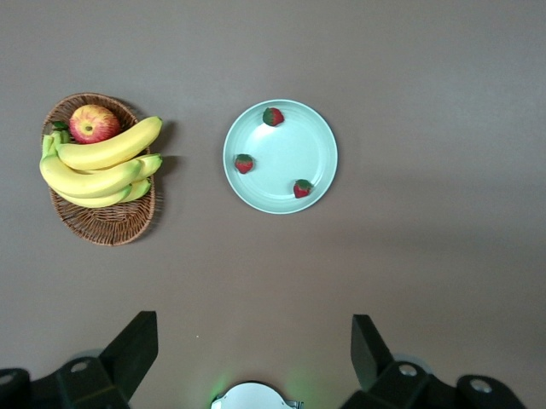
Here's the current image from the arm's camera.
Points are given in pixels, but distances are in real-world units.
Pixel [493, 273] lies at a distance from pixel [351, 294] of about 26.6 cm.
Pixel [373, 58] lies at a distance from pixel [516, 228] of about 40.0 cm.
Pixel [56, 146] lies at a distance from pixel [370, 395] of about 62.5 cm.
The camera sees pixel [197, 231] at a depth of 64.4 cm.
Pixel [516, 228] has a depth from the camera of 59.5 cm.
